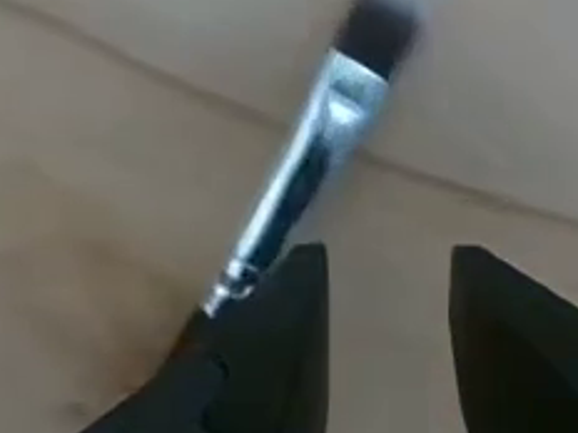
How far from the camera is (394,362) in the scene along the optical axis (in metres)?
0.123

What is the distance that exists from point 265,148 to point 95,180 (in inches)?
0.98

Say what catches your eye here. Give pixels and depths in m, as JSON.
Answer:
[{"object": "small brush", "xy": [315, 167], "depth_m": 0.117}]

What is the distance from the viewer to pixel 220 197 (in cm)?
11.8

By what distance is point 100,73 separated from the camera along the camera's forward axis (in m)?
0.115

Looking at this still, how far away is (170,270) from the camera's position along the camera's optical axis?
0.394 ft

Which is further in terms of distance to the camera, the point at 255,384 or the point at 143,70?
the point at 143,70

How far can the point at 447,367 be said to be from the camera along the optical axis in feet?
0.405

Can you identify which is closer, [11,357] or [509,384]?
[509,384]

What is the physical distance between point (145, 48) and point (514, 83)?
2.11 inches

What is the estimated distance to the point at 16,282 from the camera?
120 mm

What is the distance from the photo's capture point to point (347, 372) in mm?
123

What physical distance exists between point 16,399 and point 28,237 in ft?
0.079

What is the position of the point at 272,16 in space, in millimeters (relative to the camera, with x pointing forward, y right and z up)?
(114, -2, 29)

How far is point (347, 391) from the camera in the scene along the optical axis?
124 millimetres

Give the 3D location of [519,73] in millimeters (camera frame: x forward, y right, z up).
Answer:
(116, 34, 21)

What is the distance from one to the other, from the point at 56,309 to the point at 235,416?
0.064 metres

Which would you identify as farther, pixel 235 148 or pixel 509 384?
pixel 235 148
